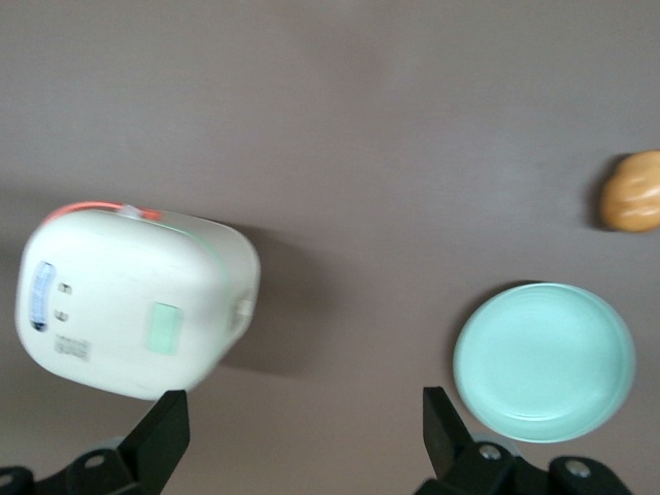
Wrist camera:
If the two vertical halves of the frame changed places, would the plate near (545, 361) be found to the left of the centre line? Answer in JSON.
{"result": "yes"}
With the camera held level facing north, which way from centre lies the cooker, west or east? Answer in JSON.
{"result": "west"}
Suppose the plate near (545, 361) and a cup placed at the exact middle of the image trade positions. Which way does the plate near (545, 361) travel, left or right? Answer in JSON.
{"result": "left"}
